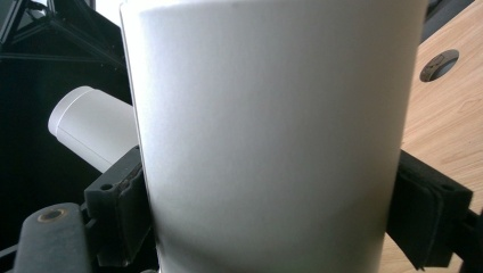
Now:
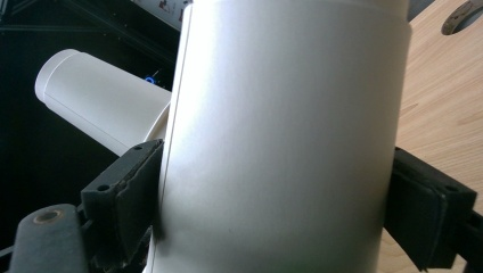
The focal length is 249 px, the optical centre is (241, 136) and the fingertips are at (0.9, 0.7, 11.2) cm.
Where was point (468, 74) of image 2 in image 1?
[447, 117]
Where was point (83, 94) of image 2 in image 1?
[95, 129]
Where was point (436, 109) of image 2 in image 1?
[421, 148]
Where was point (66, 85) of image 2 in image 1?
[79, 120]
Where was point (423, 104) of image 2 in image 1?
[408, 142]
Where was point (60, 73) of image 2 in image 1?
[75, 108]
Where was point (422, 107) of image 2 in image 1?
[408, 145]
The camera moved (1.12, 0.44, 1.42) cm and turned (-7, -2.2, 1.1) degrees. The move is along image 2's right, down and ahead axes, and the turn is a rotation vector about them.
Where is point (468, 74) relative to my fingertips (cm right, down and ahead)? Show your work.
Match in image 1: (447, 117)
Lens distortion: small
Without the rotation = (447, 117) rotated by (7, 2.2, -1.1) degrees = (467, 80)
Parallax in y = 80 - 74 = 6 px, too small to triangulate
Depth ≈ 24.3 cm
Right of the camera ≈ 22.5 cm
Down from the camera ≈ -6.1 cm
Offset = (right, down, depth) - fingertips = (22.5, -6.1, 24.3) - (0.9, 0.7, 11.2) = (21.6, -6.8, 13.1) cm
Between the fingers? no
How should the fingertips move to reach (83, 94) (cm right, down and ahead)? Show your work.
Match in image 1: (95, 129)
Lens distortion: small
Without the rotation = (95, 129) rotated by (7, 2.2, -1.1) degrees = (106, 101)
Parallax in x = 106 - 83 = 23 px
Pixels from centre = 106 - 241 = -135 px
Depth = (focal length * move right - pixels from centre * move ahead) / parallax = (249 * 1.12 - (-135) * 1.42) / 23 = (278.88 - (-191.7)) / 23 = 470.58 / 23 = 20.5 cm
Right of the camera = (x - centre x) * depth / focal length = (83 - 241) * 20.5 / 249 = -13.0 cm
Down from the camera = (y - centre y) * depth / focal length = (94 - 136) * 20.5 / 249 = -3.5 cm
Offset = (right, down, depth) - fingertips = (-13.0, -3.5, 20.5) - (0.9, 0.7, 11.2) = (-13.9, -4.2, 9.3) cm
Between the fingers? no
